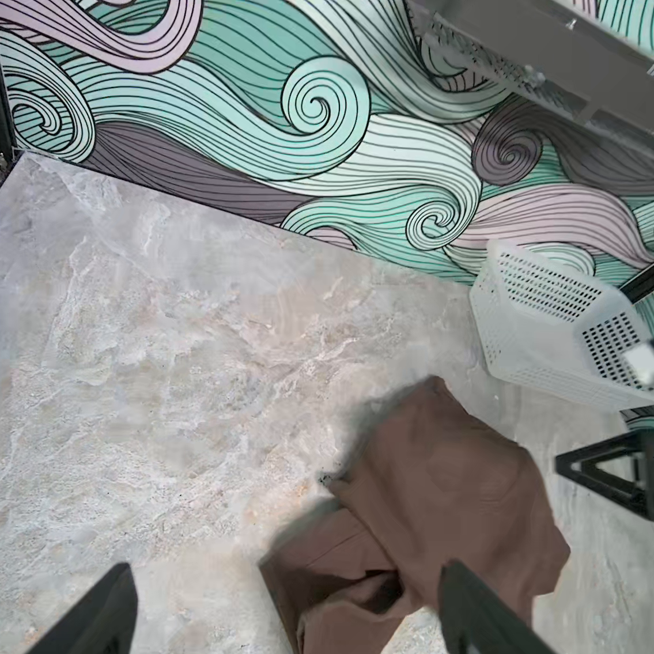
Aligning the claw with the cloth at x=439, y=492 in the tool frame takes 17.5 cm right and 23.6 cm down.
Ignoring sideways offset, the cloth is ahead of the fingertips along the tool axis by 26.0 cm.
